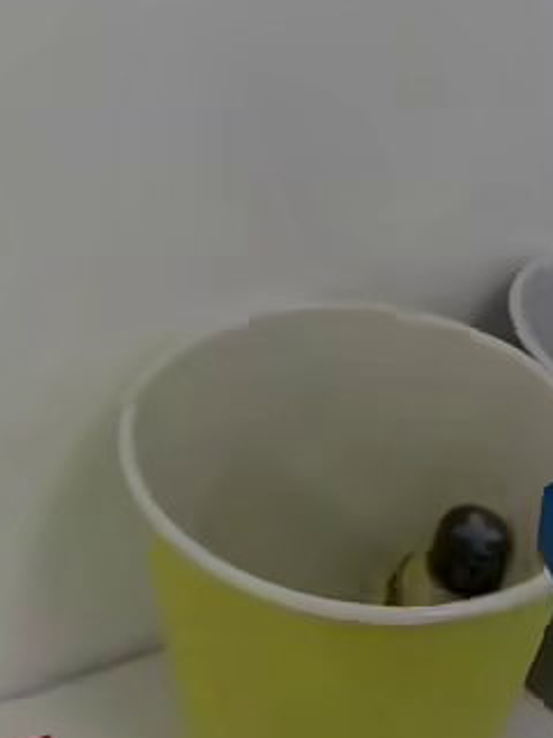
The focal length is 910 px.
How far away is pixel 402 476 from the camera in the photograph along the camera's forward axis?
50.9 cm

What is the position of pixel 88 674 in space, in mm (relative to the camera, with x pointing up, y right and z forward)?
(-186, -116, 572)

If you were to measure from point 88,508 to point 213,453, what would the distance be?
0.080 meters

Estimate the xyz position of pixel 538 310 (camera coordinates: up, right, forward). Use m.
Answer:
(0.034, 0.146, 0.520)

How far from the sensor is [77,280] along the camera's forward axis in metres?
0.418

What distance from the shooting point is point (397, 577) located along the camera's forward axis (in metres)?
0.518

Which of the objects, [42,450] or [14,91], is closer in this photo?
[14,91]

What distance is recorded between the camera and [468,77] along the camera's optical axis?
454 millimetres

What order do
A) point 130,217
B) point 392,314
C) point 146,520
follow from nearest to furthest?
point 146,520 → point 130,217 → point 392,314

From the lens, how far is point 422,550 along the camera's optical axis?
1.685ft

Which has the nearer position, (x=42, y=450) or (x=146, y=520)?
(x=146, y=520)

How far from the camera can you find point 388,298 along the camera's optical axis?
0.508 m

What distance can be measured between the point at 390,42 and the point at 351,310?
0.455ft

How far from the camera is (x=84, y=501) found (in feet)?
1.626

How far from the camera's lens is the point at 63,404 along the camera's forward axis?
1.487 feet

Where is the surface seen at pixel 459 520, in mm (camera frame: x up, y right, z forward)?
(-69, 85, 444)

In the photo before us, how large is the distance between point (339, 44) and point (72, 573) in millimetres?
322

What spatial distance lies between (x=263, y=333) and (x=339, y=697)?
0.604 ft

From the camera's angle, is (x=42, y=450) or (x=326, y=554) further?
(x=326, y=554)

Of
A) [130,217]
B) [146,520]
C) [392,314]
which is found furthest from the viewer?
[392,314]

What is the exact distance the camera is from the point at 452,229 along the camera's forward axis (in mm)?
502

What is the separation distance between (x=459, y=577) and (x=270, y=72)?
249 millimetres

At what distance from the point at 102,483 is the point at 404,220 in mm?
215
